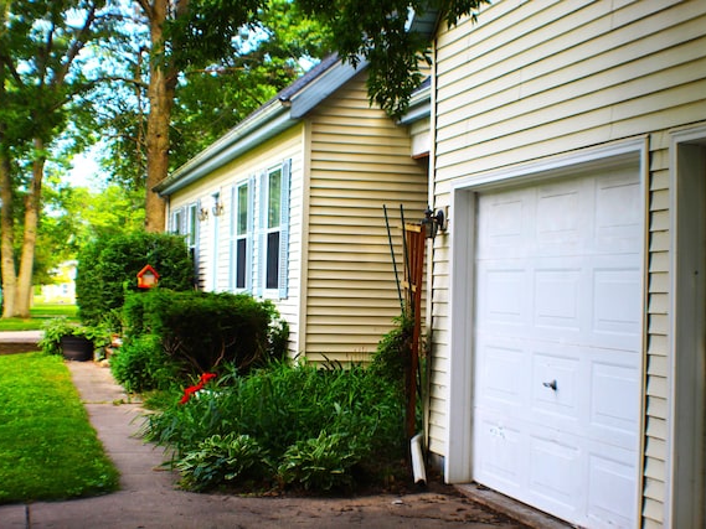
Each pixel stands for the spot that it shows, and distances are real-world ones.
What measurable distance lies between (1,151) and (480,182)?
6.06 meters

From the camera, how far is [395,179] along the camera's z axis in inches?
400

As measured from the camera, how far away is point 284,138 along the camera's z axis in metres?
11.0

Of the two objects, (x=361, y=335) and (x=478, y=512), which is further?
(x=361, y=335)

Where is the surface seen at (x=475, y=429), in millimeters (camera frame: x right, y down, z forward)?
(960, 1289, 6233)

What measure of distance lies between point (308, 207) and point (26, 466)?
479 centimetres

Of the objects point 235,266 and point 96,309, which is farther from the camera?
point 96,309

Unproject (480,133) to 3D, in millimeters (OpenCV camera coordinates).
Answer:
(973, -1001, 6073)

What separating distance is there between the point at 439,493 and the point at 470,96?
3.07 metres

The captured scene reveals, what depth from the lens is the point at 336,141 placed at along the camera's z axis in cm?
1011

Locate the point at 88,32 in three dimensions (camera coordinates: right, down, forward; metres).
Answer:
(-6.62, -5.82, 20.10)

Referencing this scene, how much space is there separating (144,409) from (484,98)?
583cm

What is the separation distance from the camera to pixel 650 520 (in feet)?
13.8

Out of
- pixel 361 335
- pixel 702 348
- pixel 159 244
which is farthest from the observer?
pixel 159 244

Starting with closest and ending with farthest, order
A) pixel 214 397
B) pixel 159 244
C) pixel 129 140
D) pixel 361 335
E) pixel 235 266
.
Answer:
pixel 214 397
pixel 361 335
pixel 235 266
pixel 159 244
pixel 129 140

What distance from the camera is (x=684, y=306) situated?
4069 millimetres

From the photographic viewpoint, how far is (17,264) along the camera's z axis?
42651 millimetres

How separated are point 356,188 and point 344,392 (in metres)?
3.04

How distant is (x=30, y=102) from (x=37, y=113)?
0.66 feet

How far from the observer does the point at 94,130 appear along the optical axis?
26.2 m

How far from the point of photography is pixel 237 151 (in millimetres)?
13020

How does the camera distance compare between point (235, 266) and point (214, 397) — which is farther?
point (235, 266)

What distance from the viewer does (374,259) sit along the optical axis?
10.1 meters
